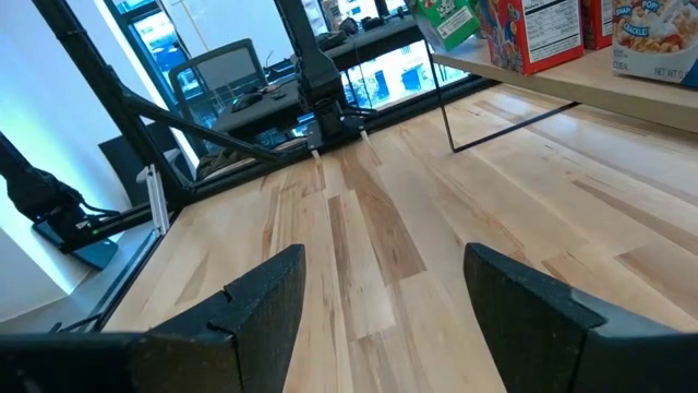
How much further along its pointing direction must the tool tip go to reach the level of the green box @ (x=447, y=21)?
0.326 meters.
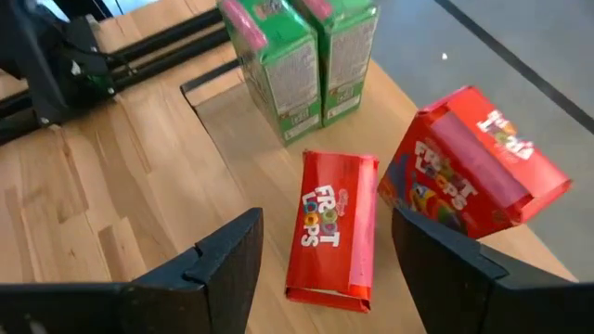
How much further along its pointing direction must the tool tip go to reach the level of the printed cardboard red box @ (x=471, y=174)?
0.046 meters.
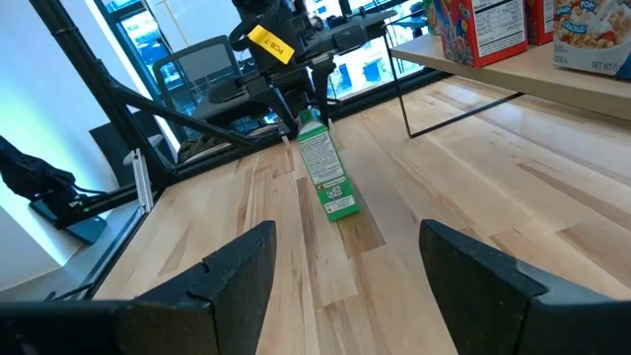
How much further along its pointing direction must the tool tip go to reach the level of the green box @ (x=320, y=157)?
0.251 meters.
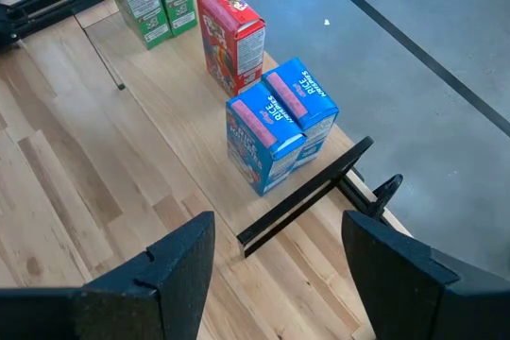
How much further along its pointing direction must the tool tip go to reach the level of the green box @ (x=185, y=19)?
0.396 meters.
